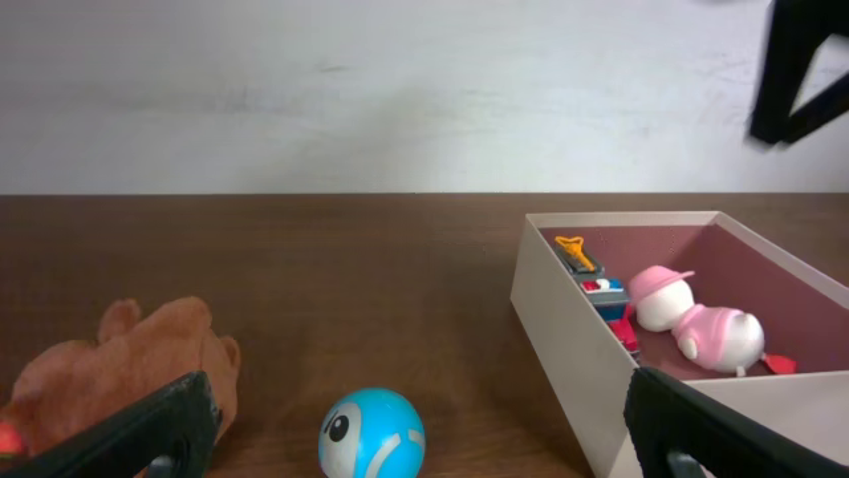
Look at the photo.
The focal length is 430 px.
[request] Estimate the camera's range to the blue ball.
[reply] I'd estimate 22.0 centimeters.
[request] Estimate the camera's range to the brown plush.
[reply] I'd estimate 22.2 centimeters.
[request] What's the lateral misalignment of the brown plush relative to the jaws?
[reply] Roughly 17.6 centimeters left.
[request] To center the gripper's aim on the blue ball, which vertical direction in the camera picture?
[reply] Go down to aim at the blue ball.
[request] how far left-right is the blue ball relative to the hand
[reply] 2.6 centimeters left.
